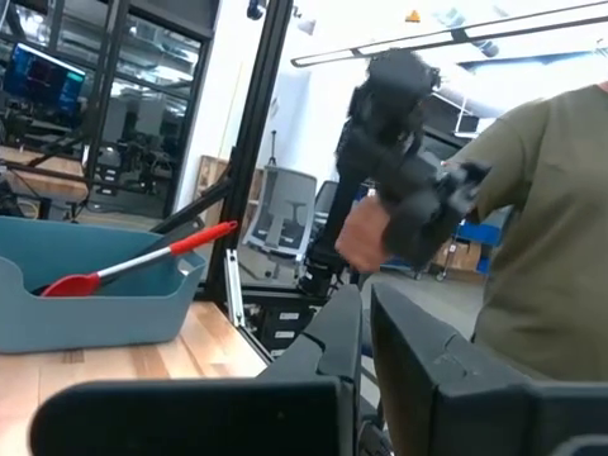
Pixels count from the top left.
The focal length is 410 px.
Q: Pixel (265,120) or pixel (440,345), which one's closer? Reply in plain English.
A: Looking at pixel (440,345) and pixel (265,120), the camera sits closer to pixel (440,345).
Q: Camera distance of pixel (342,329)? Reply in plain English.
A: The z-distance from the camera to pixel (342,329) is 7.6 centimeters.
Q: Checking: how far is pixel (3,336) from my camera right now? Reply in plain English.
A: The camera sees pixel (3,336) at a depth of 46.8 centimeters.
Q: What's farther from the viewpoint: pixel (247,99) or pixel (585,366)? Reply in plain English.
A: For pixel (247,99) versus pixel (585,366), the deeper object is pixel (247,99).
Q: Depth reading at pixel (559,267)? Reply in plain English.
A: Looking through the camera, pixel (559,267) is about 54.4 centimeters away.
